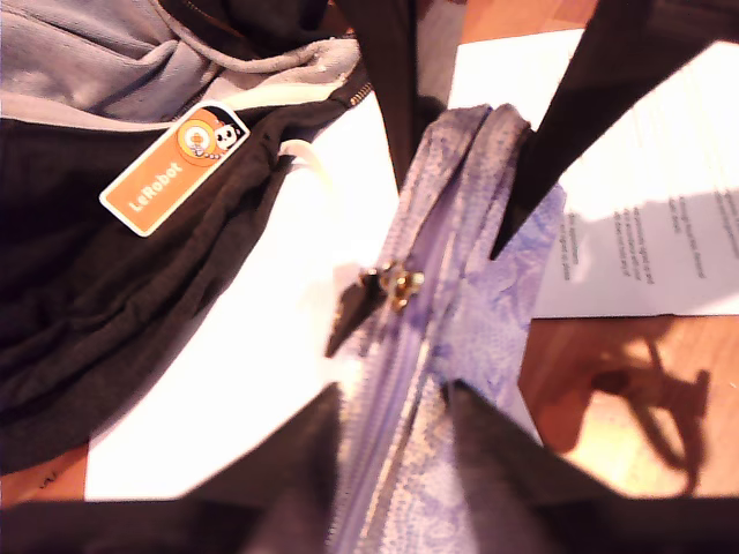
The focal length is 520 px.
To bring the orange tag near (199, 143) to the zipper near (409, 282), should the robot move it toward the left or the right side of the image?
A. right B. left
=> A
Down or up in the picture: which way must the orange tag near (199, 143) go to end up at the zipper near (409, 282)?
A. up B. down
=> B
Destination is the orange tag near (199, 143). Moving the zipper near (409, 282) there: closer to the camera or farther from the camera?
A. farther B. closer
=> A
